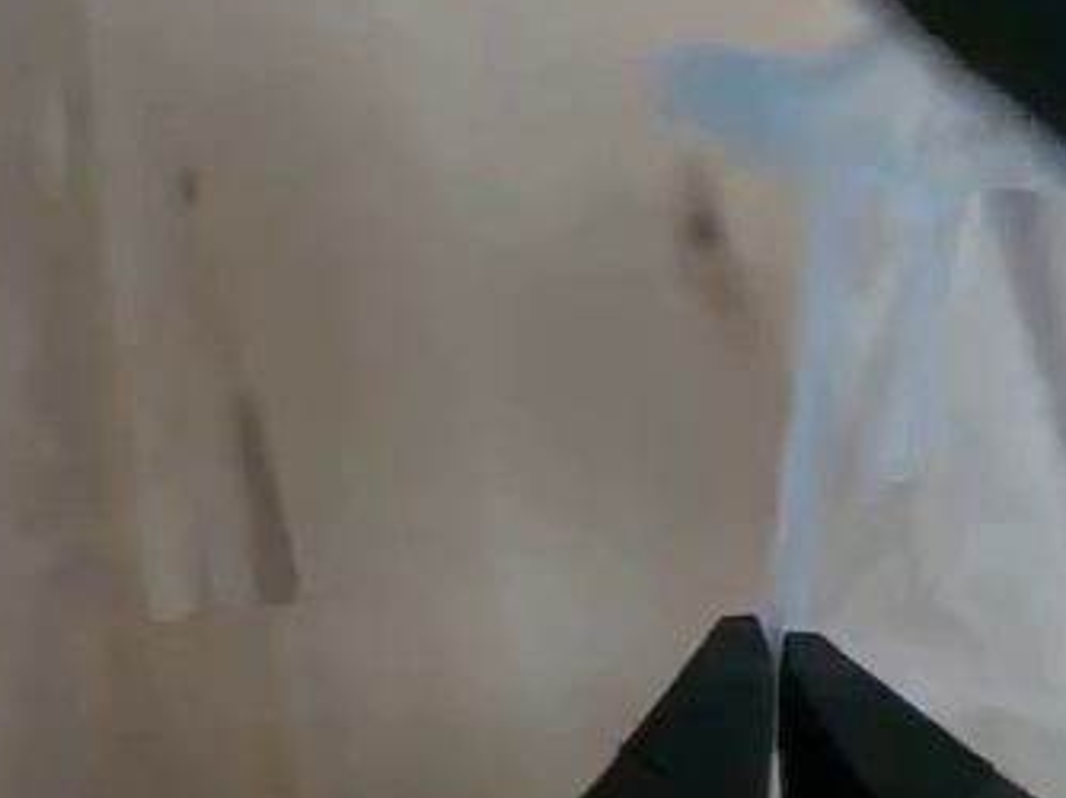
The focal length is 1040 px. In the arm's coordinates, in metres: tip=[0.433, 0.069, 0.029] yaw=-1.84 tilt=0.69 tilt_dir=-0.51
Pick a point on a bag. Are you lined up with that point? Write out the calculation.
Bag: at (783, 563)
Where the gripper would land, going straight down: (709, 698)
Error right in the picture ≈ 0.010 m
Error up in the picture ≈ 0.018 m
Picture right, in the arm's axes = (cos(yaw), sin(yaw)) = (cos(-1.84), sin(-1.84)) = (-0.266, -0.964)
Picture up, in the arm's axes = (-sin(yaw), cos(yaw)) = (0.964, -0.266)
Move = error right × picture right + error up × picture up = 0.010 × (-0.266, -0.964) + 0.018 × (0.964, -0.266) = (0.015, -0.014) m
Goal = tip + move = (0.433, 0.069) + (0.015, -0.014) = (0.448, 0.055) m
Distance to move = √(0.015² + (-0.014)²) = 0.021 m
Lined up (within 0.02 m)? 0.021 ≥ 0.02, so no
